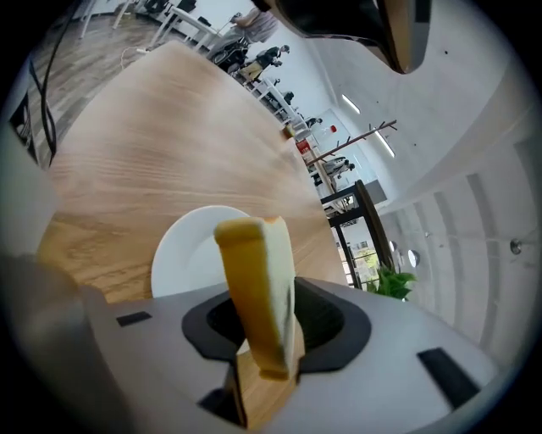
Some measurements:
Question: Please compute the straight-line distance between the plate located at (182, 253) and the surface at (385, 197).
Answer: 598.5 cm

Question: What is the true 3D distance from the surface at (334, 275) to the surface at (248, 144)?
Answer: 52.4 cm

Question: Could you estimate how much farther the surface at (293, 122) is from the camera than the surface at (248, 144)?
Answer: 32.9 cm

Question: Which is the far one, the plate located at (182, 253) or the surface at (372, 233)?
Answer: the surface at (372, 233)

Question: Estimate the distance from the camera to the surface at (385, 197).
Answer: 402.9 cm

